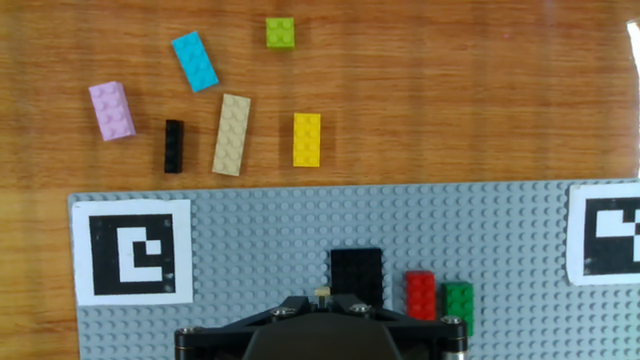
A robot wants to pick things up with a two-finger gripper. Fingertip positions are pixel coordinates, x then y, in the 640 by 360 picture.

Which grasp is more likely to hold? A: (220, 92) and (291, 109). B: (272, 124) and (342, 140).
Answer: B

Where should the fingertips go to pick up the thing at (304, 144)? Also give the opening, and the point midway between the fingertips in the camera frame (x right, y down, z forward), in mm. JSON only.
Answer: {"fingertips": [[277, 140], [336, 142]], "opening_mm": 36, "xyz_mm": [-10, -28, 278]}

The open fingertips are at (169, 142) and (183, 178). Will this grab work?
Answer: No

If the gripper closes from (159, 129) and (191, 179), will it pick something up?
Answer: No

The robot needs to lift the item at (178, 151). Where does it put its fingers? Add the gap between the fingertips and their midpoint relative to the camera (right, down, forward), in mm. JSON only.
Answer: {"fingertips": [[150, 145], [202, 148]], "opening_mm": 31, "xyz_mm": [-90, -24, 275]}

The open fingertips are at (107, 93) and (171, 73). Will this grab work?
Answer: No

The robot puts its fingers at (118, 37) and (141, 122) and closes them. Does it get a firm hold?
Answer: No

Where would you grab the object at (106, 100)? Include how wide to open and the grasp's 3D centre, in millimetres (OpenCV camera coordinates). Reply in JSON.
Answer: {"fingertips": [[83, 119], [148, 104]], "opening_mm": 40, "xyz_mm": [-125, -45, 272]}

